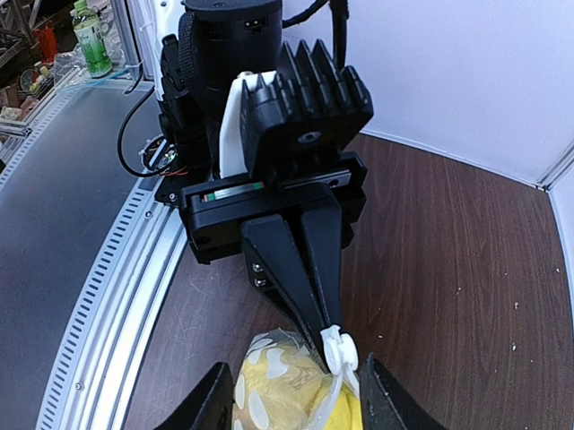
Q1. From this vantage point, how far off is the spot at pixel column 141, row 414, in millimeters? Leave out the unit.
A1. 287

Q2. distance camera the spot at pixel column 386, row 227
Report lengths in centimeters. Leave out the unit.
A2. 45.5

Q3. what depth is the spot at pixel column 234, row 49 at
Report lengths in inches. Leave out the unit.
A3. 5.9

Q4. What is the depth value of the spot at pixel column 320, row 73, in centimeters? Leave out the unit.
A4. 7.6

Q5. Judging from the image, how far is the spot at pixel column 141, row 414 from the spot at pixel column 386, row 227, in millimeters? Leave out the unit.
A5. 436

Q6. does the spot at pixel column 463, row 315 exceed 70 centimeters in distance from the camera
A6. no

